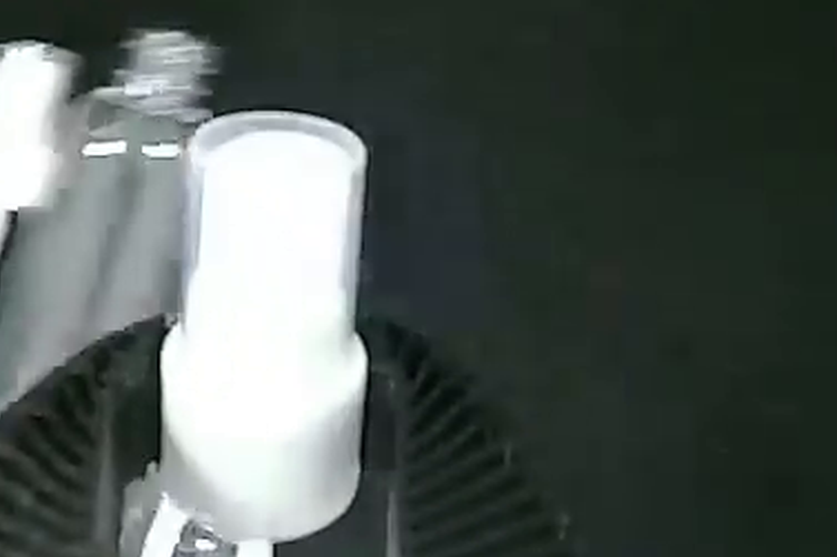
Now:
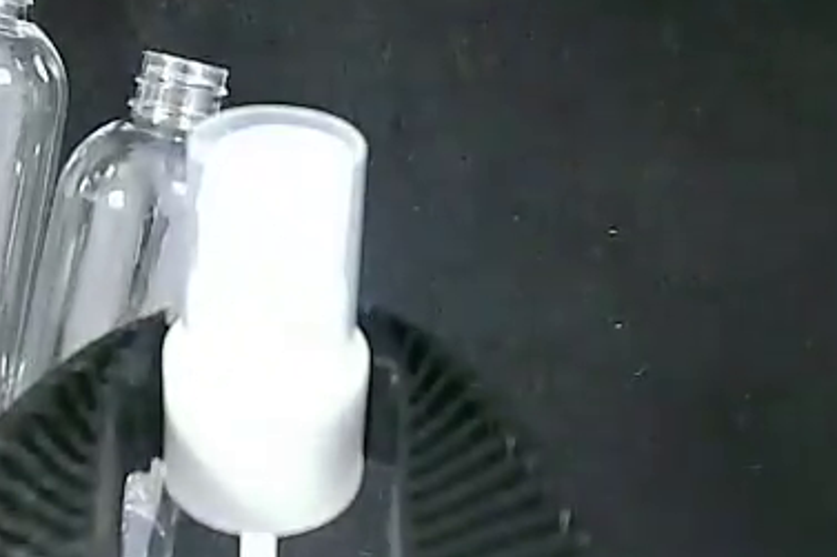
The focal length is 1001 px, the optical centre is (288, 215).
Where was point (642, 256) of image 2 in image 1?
[694, 346]
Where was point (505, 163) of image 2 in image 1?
[580, 256]
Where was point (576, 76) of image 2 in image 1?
[647, 187]
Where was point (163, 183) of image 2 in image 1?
hidden
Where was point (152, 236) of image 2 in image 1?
hidden
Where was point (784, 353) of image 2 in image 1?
[811, 440]
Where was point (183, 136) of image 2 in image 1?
hidden
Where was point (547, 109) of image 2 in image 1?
[620, 213]
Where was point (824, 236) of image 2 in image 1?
out of view
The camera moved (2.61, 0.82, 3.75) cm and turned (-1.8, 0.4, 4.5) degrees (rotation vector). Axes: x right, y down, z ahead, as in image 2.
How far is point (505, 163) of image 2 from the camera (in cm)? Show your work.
Match in image 1: (580, 256)
Lens distortion: small
Without the rotation = (580, 256) rotated by (1.8, -0.4, -4.5) degrees = (573, 202)
Shift in x = 573 - 505 = 68 px
Pixels from centre = 573 - 288 = 285 px
Depth = (focal length · move right - pixels from centre · move ahead) / shift = (1001 · 2.61 - 285 · 3.75) / 68 = (2612.61 - 1068.75) / 68 = 1543.86 / 68 = 22.7 cm
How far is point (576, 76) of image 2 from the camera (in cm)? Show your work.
Match in image 1: (647, 187)
Lens distortion: small
Without the rotation = (647, 187) rotated by (1.8, -0.4, -4.5) degrees = (635, 128)
Shift in x = 635 - 576 = 59 px
Pixels from centre = 635 - 288 = 347 px
Depth = (focal length · move right - pixels from centre · move ahead) / shift = (1001 · 2.61 - 347 · 3.75) / 59 = (2612.61 - 1301.25) / 59 = 1311.36 / 59 = 22.2 cm
